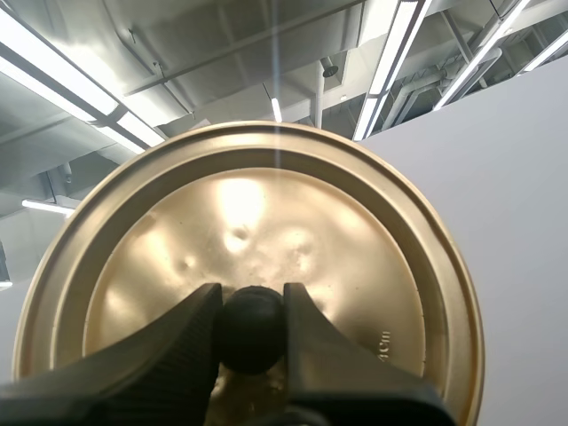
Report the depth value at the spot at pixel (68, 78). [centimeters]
112.8 centimeters
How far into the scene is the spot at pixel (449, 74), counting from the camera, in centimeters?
345.7 centimeters
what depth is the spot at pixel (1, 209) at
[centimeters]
289.4 centimeters
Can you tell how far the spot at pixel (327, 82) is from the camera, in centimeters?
299.7 centimeters
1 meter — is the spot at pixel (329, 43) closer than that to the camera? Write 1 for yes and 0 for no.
0
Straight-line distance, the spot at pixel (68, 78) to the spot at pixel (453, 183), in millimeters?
1227 millimeters
